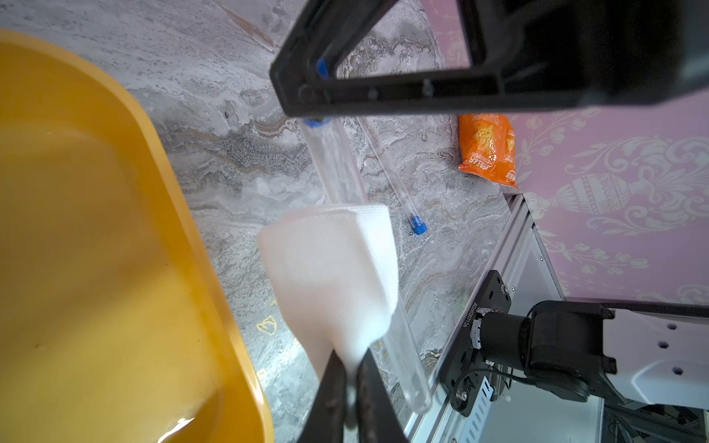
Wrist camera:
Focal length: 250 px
State whether the white cloth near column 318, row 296 appears left or right of the gripper.
Left
Lateral offset, tool tip to the test tube near column 419, row 228?
Right by 8.6 centimeters
sideways and vertical correction to aim the gripper at the yellow tray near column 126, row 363?
Left by 13.7 centimeters; down by 5.5 centimeters
Tool tip moves 40 centimeters along its heading. Still short of the test tube near column 419, row 228 afterwards?
No
Tell me the sideways offset of the orange packet relative to the end effector.
Right by 20.5 centimeters
